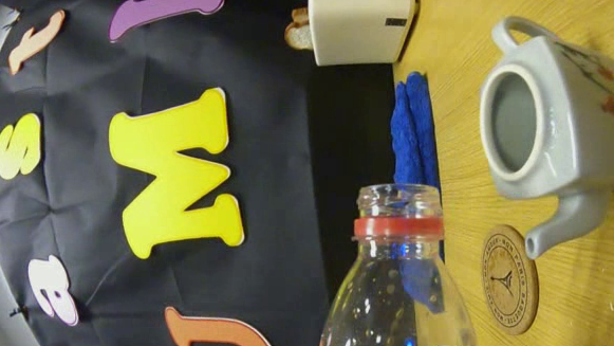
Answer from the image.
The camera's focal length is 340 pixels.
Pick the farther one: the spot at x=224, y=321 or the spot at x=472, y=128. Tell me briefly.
The spot at x=224, y=321.

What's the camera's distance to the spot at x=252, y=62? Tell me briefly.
Somewhere near 0.628 m.

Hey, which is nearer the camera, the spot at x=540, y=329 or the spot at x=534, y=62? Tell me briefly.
The spot at x=534, y=62, it seems.

